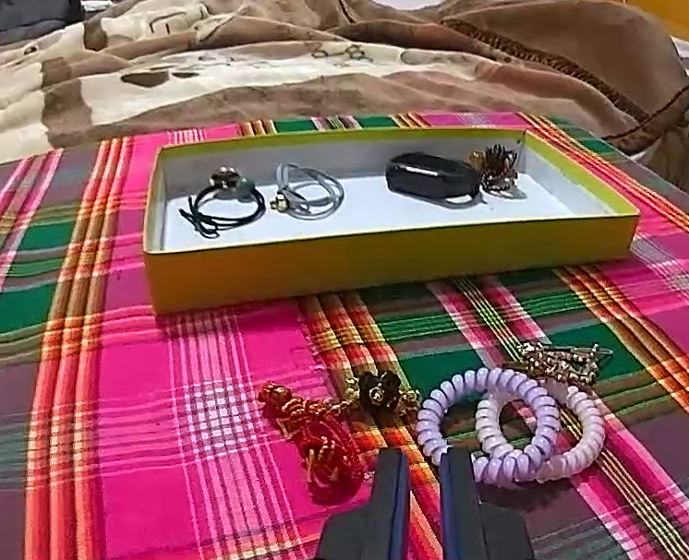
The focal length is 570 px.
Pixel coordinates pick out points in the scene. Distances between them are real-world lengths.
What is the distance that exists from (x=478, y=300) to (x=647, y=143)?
2.348ft

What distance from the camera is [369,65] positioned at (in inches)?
38.76

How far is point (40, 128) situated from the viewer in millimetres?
683

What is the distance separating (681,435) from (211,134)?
0.431 meters

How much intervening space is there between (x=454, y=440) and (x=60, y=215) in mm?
302

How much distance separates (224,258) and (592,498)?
0.610 ft

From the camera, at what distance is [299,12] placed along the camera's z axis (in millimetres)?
1297

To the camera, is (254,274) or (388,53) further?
(388,53)

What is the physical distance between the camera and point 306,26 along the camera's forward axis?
127.5cm

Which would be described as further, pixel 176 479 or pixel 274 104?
pixel 274 104

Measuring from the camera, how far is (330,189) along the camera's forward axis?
0.382m

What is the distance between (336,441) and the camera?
19.6 cm

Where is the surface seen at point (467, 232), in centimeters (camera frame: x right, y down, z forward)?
(6.2, -2.5, 28.4)

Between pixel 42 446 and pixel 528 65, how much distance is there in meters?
1.013

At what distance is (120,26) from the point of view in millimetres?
1190

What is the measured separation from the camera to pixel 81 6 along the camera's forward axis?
6.514 ft

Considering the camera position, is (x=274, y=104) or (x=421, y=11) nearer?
(x=274, y=104)

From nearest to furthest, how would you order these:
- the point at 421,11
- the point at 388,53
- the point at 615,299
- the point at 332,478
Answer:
1. the point at 332,478
2. the point at 615,299
3. the point at 388,53
4. the point at 421,11

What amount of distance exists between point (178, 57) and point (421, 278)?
908 mm

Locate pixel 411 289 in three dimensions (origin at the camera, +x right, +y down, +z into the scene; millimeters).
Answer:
(34, 5, 291)

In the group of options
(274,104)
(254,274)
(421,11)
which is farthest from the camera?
(421,11)

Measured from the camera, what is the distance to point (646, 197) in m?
0.414

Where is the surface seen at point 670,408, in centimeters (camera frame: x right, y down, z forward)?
(14.5, 5.7, 21.9)
